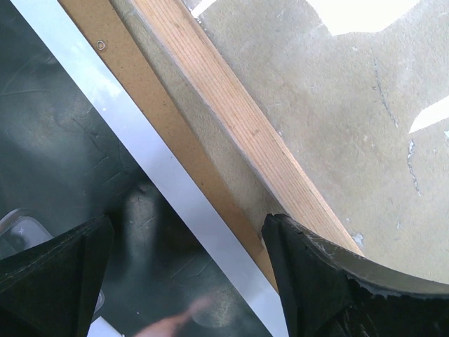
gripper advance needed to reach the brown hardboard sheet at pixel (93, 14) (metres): 0.062
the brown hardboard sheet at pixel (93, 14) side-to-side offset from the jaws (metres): left: 0.043
